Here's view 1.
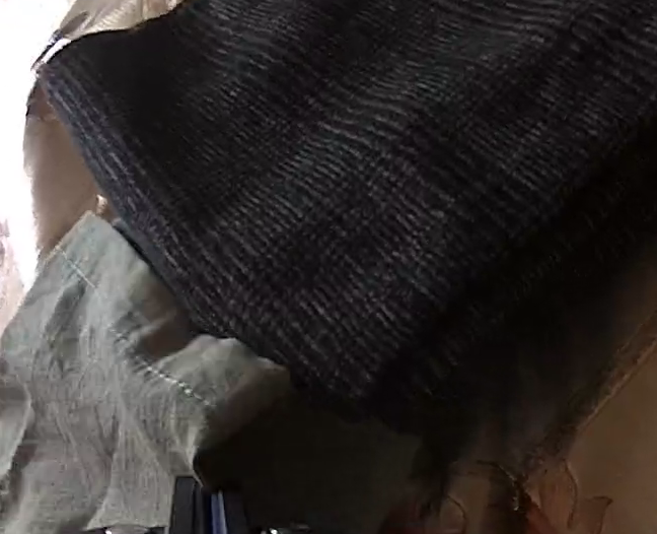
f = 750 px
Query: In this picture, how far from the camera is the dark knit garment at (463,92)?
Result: 17.5 centimetres.
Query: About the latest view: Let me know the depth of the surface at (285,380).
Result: 15.4 centimetres.
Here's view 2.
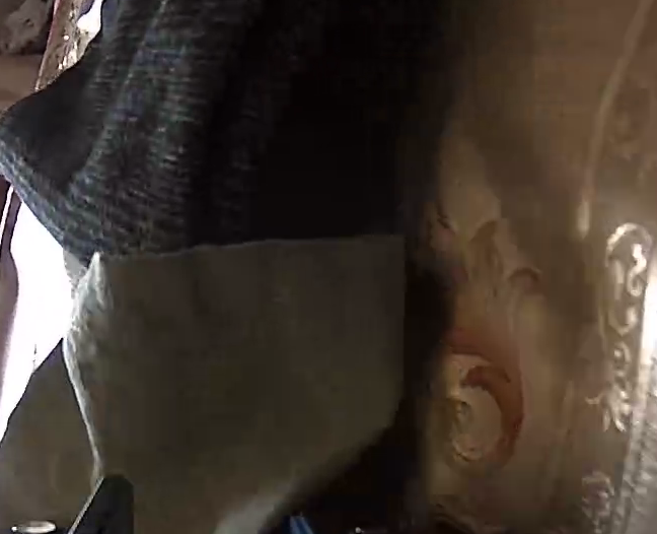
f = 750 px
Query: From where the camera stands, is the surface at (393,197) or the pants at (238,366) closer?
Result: The pants at (238,366).
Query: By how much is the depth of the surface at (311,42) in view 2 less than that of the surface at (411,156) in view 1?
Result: 3.5 centimetres.
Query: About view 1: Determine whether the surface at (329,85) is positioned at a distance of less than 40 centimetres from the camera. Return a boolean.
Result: True
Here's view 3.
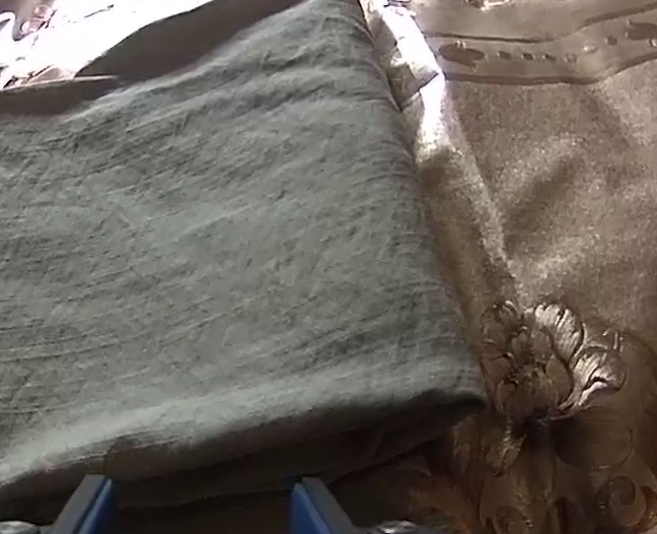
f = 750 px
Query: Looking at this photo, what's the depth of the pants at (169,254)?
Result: 23.4 centimetres.
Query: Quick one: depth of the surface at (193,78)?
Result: 28.9 centimetres.
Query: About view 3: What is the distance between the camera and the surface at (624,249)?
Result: 22.3 centimetres.
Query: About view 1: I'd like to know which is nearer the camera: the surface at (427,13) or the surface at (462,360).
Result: The surface at (462,360).
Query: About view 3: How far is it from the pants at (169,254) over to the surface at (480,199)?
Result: 9.9 centimetres.
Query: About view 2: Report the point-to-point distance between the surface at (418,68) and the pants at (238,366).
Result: 6.7 centimetres.
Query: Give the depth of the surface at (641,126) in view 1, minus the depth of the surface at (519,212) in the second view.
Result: 4.4 centimetres.
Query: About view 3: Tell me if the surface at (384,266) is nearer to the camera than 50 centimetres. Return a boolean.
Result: True
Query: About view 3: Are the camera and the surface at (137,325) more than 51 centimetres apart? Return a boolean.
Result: False
